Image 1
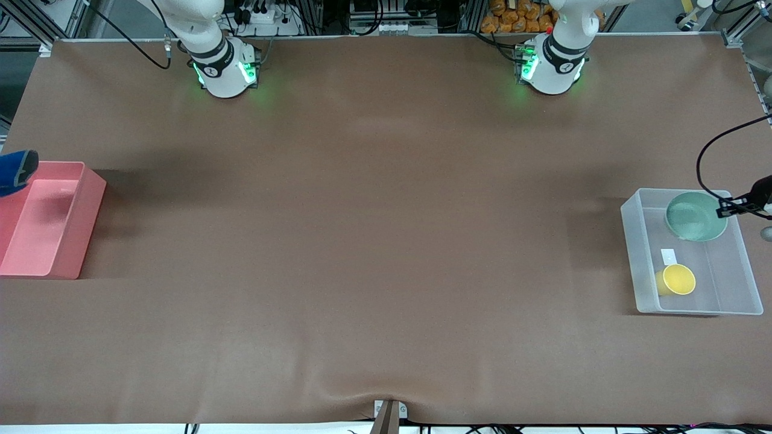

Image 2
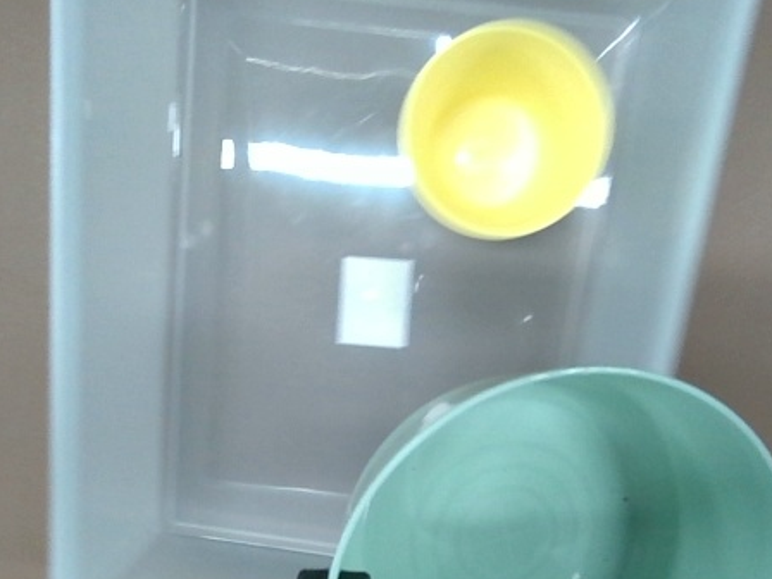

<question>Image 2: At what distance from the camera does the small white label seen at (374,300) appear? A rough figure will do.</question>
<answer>35 centimeters</answer>
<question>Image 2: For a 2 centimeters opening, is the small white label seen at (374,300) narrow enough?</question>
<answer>no</answer>
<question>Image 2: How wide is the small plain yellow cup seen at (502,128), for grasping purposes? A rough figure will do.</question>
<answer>8 centimeters</answer>
